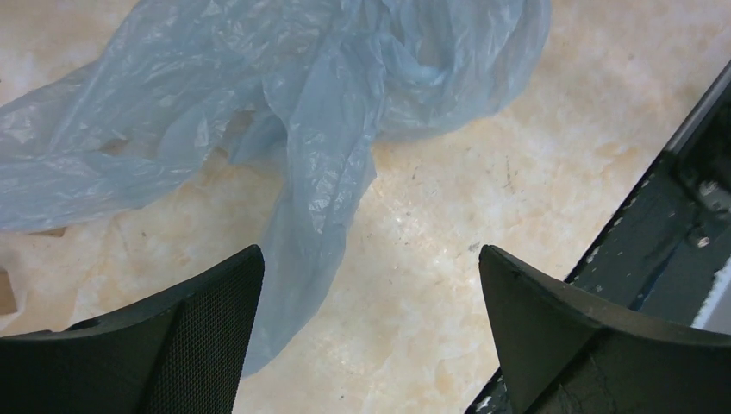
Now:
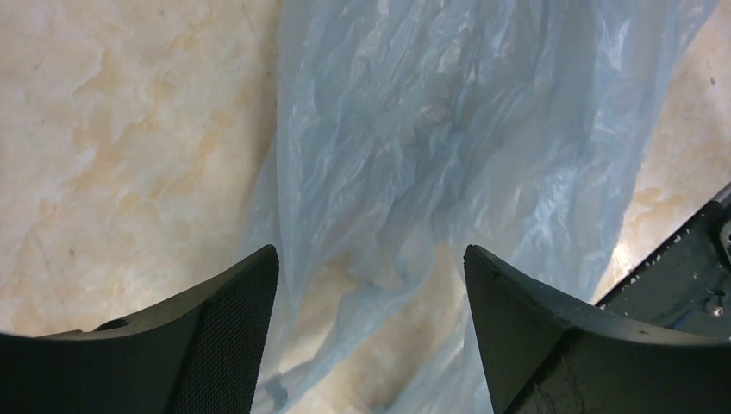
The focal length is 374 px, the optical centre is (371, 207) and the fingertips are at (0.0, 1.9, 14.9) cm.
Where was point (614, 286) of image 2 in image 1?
[601, 230]
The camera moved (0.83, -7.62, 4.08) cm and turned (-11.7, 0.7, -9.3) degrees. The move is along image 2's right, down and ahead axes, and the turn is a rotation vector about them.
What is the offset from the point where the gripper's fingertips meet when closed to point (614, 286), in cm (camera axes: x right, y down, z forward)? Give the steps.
Match in image 1: (601, 230)
Lens distortion: small
Corrected for the turn = (601, 230) rotated by (11.7, -0.7, 9.3) degrees = (594, 190)
Disparity in y = 190 − 286 = -96 px
Pixels from centre = 190 − 207 = -17 px
Depth = (focal length × move down − pixels from centre × move ahead) ÷ disparity = (374 × (-7.62) − (-17) × 4.08) ÷ (-96) = (-2849.88 − (-69.36)) ÷ (-96) = -2780.52 ÷ (-96) = 29.0 cm
Right of the camera ≈ 19.1 cm
Down from the camera ≈ 6.3 cm
From the fingertips = (right, down, depth) − fingertips = (19.1, 6.3, 29.0) − (0.0, 1.9, 14.9) = (19.1, 4.4, 14.1) cm
Is that point where the fingertips would close? no
